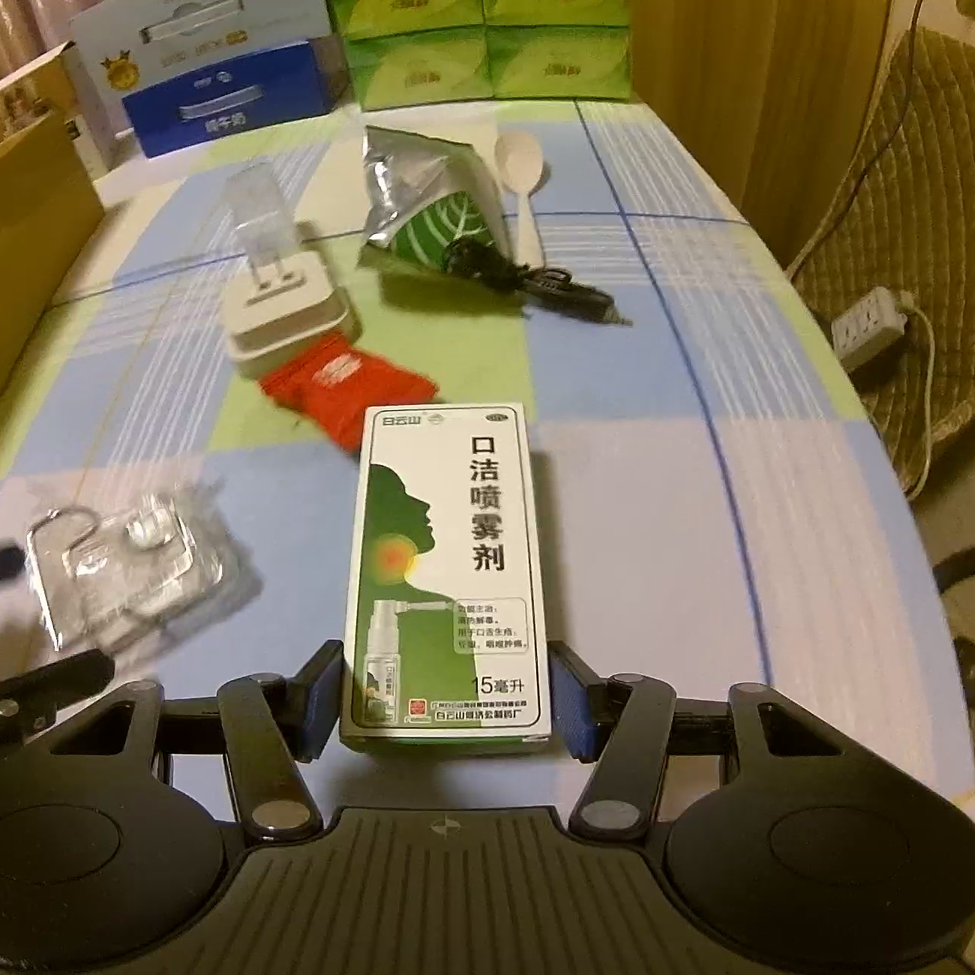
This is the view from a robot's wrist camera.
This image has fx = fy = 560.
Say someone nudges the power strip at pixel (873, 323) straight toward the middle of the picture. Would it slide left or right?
Left

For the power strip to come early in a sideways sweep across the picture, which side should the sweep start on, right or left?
Right

